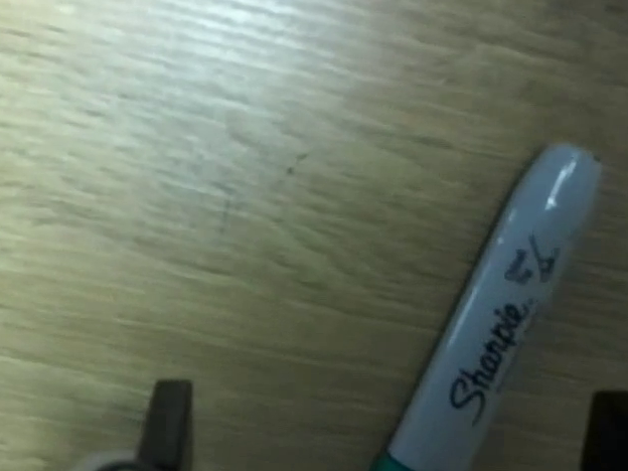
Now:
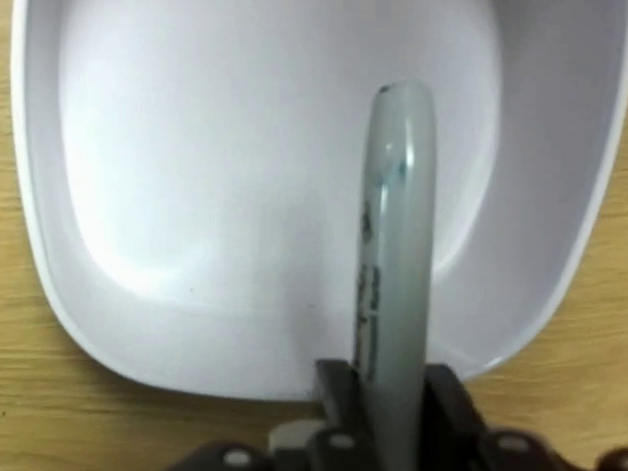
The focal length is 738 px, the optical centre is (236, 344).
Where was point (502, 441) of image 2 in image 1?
on the gripper
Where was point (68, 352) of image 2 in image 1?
out of view
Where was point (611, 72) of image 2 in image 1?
out of view
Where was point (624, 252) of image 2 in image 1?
out of view
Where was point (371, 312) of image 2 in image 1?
moved
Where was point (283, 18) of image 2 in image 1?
out of view
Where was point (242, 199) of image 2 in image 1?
out of view
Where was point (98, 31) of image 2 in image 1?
out of view
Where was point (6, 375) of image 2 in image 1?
out of view
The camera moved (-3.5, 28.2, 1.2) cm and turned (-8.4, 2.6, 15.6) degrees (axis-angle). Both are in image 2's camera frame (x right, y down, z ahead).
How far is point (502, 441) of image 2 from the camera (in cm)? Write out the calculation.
In image 1: it moves with the camera, so can't triangulate
Estimated depth ≈ 12.9 cm
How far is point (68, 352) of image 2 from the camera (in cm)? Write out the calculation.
In image 1: out of view, so can't triangulate
Estimated depth ≈ 29.5 cm
